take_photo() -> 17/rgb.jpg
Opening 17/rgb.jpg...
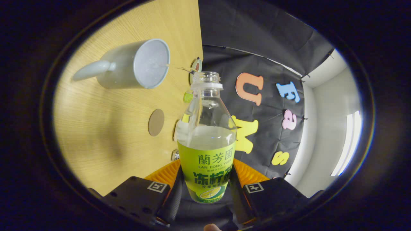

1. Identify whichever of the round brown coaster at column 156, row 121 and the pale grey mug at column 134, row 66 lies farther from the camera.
round brown coaster
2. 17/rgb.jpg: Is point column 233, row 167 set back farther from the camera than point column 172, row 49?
no
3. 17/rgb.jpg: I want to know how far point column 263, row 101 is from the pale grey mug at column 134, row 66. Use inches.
38.3
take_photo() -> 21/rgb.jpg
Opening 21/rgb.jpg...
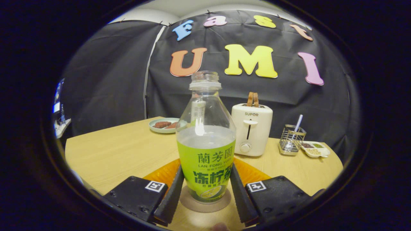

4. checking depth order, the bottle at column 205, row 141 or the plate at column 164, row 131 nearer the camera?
bottle
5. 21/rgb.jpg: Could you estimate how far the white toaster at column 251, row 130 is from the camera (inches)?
10.9
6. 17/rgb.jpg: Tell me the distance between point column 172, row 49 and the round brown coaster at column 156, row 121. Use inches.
14.7
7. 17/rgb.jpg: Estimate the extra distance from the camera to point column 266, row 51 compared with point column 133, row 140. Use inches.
18.6
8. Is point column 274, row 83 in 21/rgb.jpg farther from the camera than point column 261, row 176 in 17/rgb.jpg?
yes
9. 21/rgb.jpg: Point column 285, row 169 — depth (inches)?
7.6
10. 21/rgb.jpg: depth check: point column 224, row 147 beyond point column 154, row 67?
no
